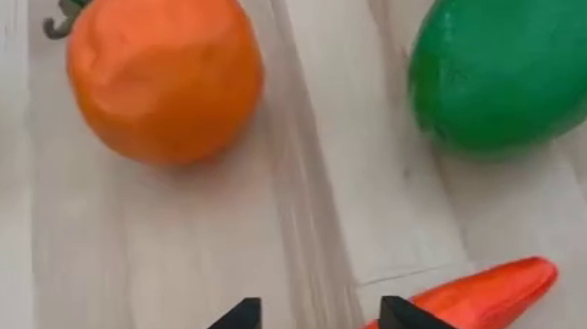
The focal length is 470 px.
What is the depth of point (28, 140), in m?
0.232
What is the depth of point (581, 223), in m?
0.176
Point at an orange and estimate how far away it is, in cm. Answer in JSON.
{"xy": [166, 68], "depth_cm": 15.8}
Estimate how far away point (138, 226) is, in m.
0.208
